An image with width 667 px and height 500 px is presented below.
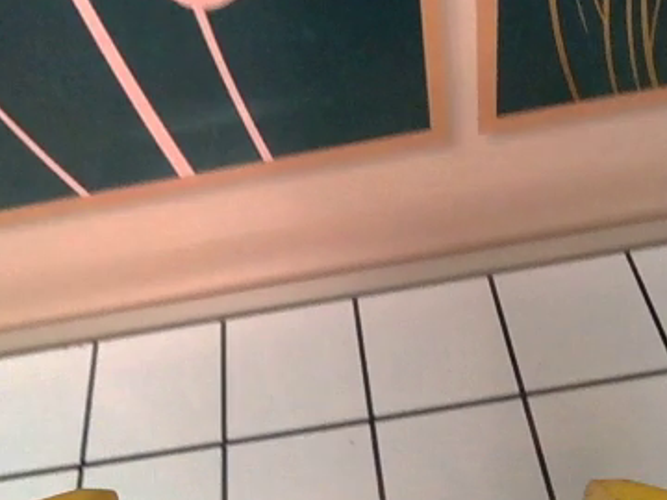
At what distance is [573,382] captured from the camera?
1.553ft

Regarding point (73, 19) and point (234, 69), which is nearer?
point (73, 19)

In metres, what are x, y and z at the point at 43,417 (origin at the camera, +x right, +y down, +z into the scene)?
(-0.208, 0.120, 0.522)

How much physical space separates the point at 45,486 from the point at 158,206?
0.203 m

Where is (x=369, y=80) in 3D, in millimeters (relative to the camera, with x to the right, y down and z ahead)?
(22, -102, 440)

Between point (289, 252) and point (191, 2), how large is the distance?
0.720 ft

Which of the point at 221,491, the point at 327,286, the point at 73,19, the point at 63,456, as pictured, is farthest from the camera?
the point at 327,286

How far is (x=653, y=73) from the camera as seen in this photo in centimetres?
45.5

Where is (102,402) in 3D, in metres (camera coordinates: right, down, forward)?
(-0.165, 0.109, 0.521)

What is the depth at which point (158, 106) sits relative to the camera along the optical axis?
44.0 centimetres

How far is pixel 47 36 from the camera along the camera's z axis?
396mm

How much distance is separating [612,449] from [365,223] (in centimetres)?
22.5

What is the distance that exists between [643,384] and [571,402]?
4.8cm

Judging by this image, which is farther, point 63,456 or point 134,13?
point 63,456

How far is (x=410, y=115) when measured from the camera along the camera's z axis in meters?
0.465

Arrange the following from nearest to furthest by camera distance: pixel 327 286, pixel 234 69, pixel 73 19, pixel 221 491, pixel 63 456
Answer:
pixel 73 19 → pixel 234 69 → pixel 221 491 → pixel 63 456 → pixel 327 286

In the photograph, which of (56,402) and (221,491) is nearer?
(221,491)

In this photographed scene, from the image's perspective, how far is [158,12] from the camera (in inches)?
15.41

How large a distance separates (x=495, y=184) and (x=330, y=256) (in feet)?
0.444

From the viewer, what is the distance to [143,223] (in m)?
0.518

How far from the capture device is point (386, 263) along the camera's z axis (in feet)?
1.852

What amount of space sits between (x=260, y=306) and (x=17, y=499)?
8.29 inches

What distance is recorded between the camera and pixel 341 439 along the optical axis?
0.476 metres
